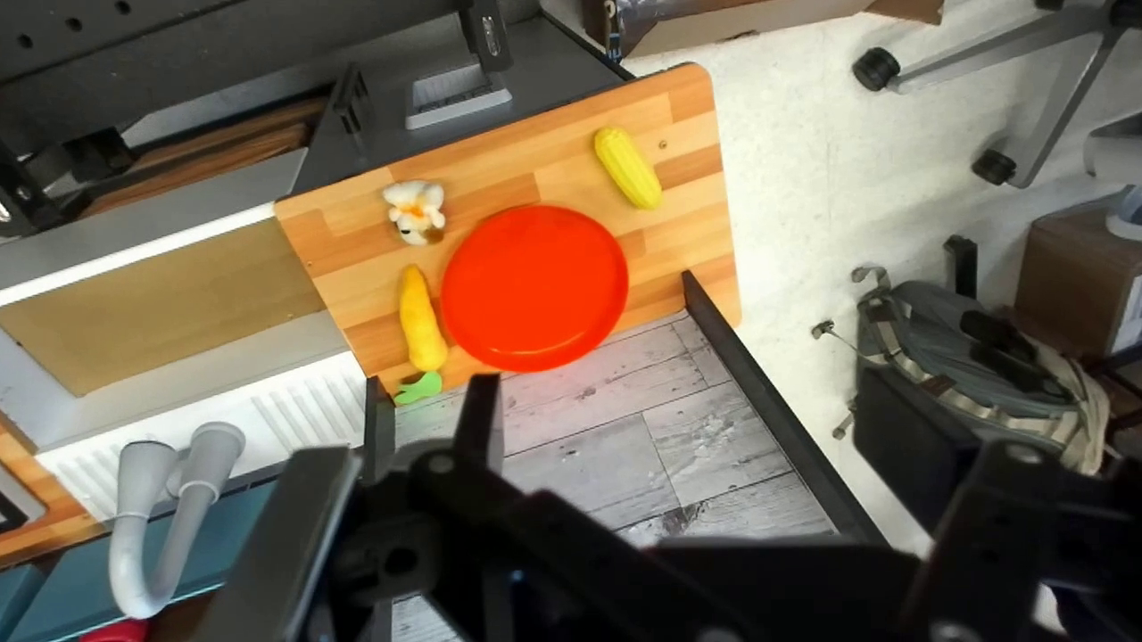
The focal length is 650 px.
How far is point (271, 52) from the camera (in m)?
0.36
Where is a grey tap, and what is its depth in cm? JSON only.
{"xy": [197, 498], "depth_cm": 60.0}
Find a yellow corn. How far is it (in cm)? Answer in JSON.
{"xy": [629, 168], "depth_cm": 57.8}
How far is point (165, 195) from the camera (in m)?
0.68
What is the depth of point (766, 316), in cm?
137.1
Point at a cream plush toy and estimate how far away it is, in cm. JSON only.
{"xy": [416, 211], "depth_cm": 55.2}
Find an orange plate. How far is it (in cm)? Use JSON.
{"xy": [535, 286], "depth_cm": 63.3}
